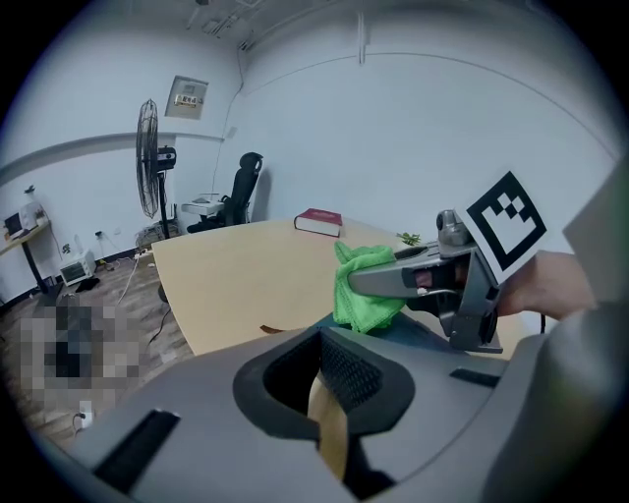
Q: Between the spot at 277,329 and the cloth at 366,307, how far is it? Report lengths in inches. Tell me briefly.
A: Close to 4.2 inches.
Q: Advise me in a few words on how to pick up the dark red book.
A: Grip it firmly by its closed edges.
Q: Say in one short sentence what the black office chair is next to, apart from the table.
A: The black office chair is next to the wall.
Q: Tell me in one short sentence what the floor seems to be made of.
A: The floor seems to be made of wood or wood-look planks.
